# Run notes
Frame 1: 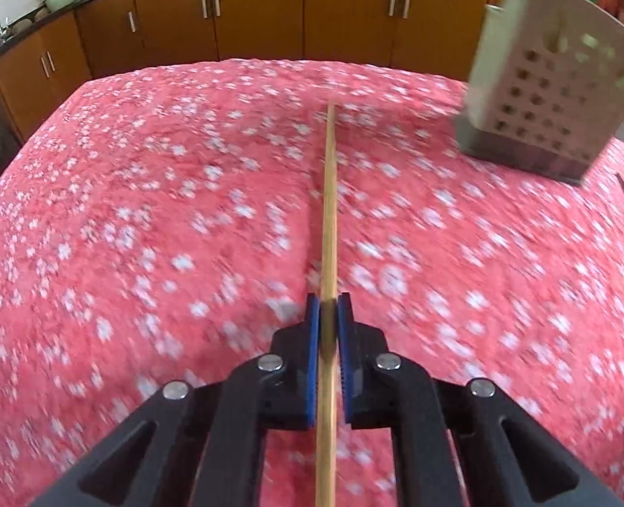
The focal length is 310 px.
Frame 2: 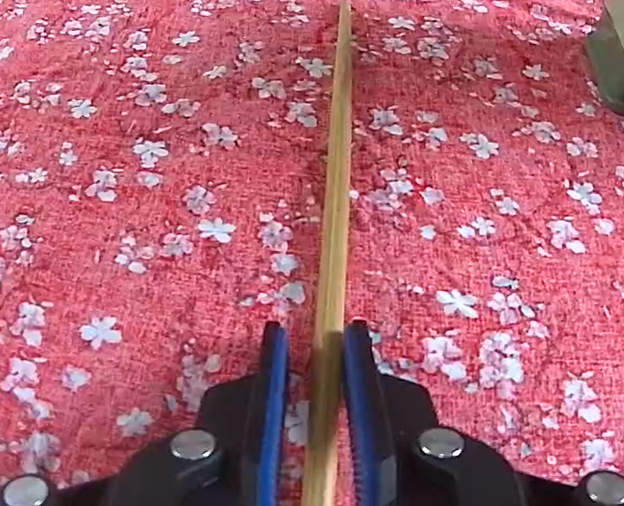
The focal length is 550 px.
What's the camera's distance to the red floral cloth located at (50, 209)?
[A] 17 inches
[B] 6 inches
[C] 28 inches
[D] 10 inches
[B] 6 inches
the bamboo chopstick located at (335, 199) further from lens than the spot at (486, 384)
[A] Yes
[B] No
[A] Yes
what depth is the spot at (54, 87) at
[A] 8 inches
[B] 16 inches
[A] 8 inches
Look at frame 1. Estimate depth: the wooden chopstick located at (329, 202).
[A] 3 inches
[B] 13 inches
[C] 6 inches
[C] 6 inches
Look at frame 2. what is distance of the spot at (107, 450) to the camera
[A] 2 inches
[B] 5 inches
[B] 5 inches
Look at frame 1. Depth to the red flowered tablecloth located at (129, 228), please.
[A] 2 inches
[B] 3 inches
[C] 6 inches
[C] 6 inches
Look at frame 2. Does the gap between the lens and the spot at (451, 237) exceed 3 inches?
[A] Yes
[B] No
[A] Yes
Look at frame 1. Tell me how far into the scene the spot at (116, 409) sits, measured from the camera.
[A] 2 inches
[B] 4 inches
[B] 4 inches
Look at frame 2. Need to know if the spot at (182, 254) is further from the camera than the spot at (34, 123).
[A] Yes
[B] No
[B] No
